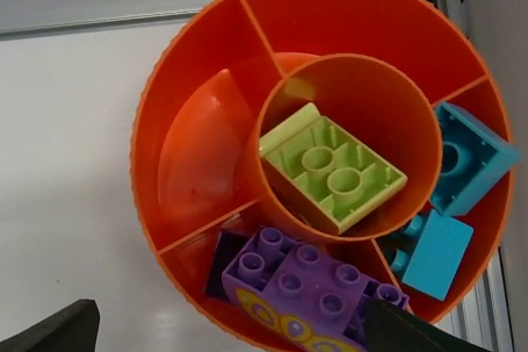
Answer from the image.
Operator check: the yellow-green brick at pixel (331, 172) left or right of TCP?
Right.
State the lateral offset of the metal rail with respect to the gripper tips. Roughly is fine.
Left 5in.
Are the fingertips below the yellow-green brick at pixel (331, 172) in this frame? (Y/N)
Y.
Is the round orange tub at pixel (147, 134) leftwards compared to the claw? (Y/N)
Y.
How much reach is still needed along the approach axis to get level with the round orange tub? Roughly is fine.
3in.
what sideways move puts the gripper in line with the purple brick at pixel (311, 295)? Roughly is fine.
Right 1in.
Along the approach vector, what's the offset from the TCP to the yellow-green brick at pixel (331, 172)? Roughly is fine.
2in.
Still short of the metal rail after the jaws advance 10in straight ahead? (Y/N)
N.
